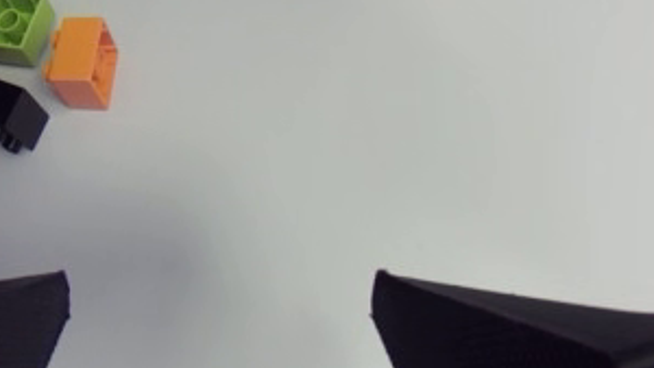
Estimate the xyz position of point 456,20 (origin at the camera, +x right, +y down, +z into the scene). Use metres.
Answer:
(0.072, -0.086, 0.251)

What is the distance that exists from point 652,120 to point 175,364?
0.978 feet

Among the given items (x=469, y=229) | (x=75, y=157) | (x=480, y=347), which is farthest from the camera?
(x=469, y=229)

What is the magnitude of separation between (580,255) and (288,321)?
0.492 ft

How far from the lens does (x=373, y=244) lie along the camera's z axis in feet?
0.697

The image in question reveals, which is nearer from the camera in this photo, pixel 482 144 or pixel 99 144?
pixel 99 144

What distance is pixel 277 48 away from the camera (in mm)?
229

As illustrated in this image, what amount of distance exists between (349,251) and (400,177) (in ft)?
0.134

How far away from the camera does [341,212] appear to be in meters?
0.214

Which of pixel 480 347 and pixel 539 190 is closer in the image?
pixel 480 347

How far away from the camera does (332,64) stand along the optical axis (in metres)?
0.231

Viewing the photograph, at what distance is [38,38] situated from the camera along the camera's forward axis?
19.8 cm

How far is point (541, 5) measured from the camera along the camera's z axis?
10.50 inches

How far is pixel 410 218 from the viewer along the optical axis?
21.8 cm

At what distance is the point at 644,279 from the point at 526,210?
0.300 ft

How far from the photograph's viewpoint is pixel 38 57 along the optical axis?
0.662ft

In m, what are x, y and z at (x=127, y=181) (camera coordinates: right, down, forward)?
(-0.085, 0.000, 0.201)

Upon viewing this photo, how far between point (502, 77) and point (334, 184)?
110 millimetres

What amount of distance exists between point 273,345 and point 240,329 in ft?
0.049

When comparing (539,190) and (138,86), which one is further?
(539,190)

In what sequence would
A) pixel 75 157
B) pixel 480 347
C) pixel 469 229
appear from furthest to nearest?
pixel 469 229 > pixel 75 157 > pixel 480 347

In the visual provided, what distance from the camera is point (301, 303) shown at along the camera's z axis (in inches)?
7.92

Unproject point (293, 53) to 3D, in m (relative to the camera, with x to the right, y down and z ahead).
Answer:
(-0.015, -0.062, 0.230)
